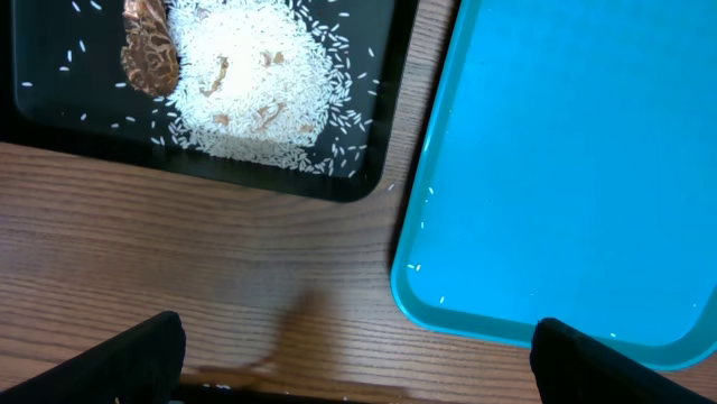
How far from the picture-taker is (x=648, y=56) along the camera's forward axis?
26.5 centimetres

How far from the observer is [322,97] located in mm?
260

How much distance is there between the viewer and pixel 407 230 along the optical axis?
0.921ft

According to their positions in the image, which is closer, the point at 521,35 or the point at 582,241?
the point at 521,35

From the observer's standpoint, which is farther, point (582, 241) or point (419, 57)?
point (582, 241)

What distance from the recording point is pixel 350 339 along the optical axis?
0.315 meters

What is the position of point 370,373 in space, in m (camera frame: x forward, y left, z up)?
(0.325, -0.009, -0.152)

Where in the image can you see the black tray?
(67, 112)

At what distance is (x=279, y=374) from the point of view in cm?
32.1

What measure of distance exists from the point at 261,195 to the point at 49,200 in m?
0.160

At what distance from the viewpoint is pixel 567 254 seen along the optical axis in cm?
30.2

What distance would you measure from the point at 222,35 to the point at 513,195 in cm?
24.4

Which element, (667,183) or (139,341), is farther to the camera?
(667,183)

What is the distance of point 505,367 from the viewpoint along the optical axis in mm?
330

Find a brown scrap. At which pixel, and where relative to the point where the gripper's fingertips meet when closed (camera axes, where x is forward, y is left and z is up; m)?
(148, 51), offset (0.134, 0.133, 0.130)

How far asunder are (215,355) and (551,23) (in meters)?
0.373

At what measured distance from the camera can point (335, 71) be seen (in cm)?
25.7

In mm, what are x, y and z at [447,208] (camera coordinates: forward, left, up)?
(287, -69, -4)

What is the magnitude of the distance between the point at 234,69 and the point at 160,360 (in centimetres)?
21.4
